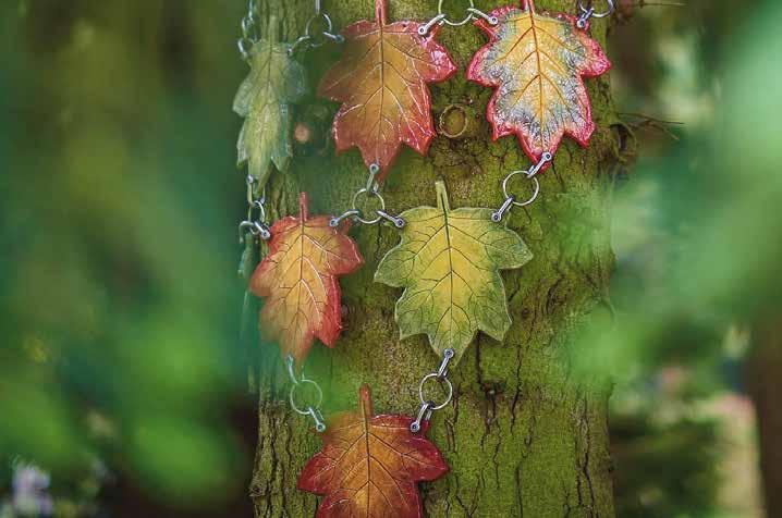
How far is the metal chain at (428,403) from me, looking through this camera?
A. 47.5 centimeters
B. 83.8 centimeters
B
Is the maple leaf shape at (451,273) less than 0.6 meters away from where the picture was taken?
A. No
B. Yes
A
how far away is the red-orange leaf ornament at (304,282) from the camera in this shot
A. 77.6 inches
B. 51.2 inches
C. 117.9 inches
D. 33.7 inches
D
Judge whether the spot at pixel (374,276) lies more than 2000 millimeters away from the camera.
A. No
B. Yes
A
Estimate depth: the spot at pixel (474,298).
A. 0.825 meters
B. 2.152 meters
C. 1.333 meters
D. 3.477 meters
A
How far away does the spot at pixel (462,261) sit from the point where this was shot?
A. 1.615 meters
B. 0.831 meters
B
